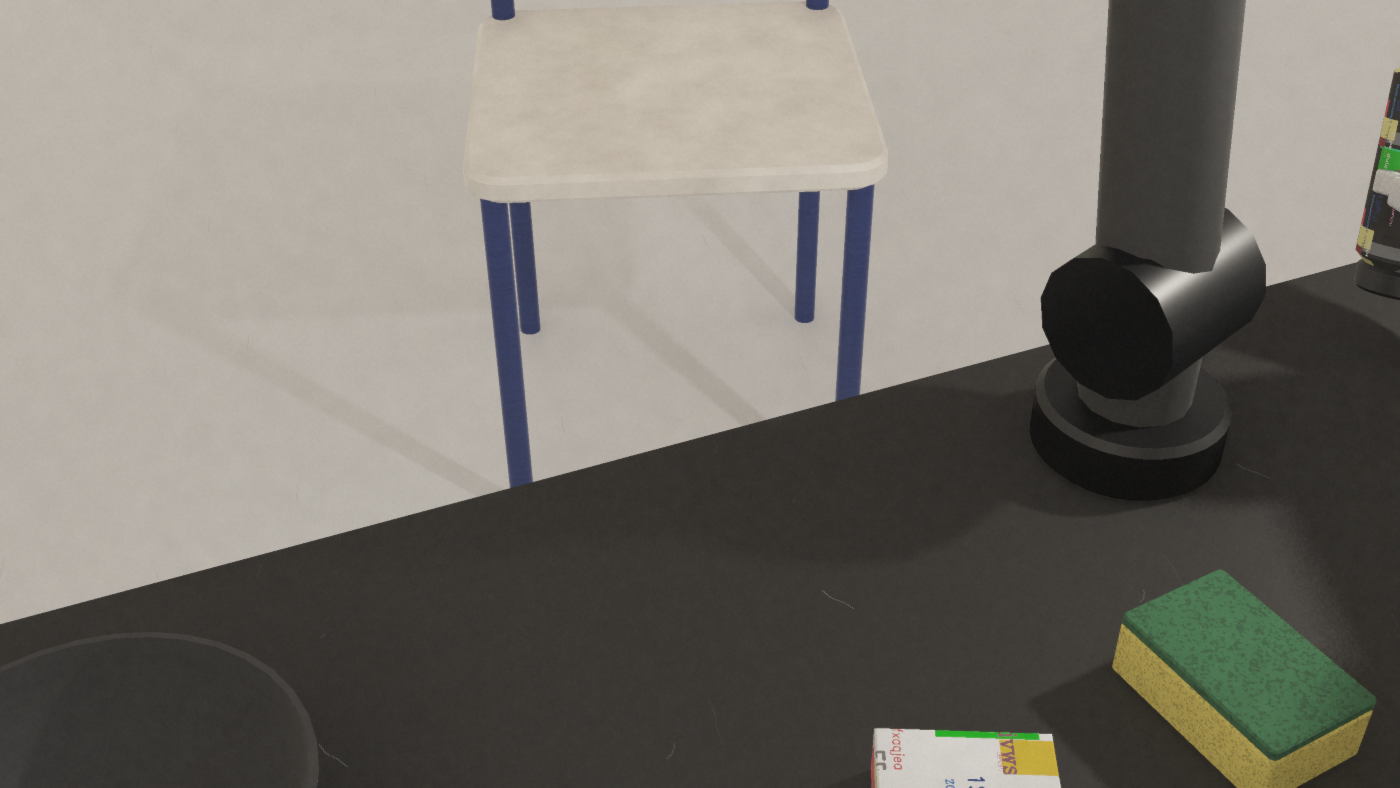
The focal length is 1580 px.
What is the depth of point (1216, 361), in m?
0.920
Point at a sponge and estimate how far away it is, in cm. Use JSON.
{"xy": [1242, 684], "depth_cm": 67.4}
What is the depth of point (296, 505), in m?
1.897
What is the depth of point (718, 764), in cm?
68.7
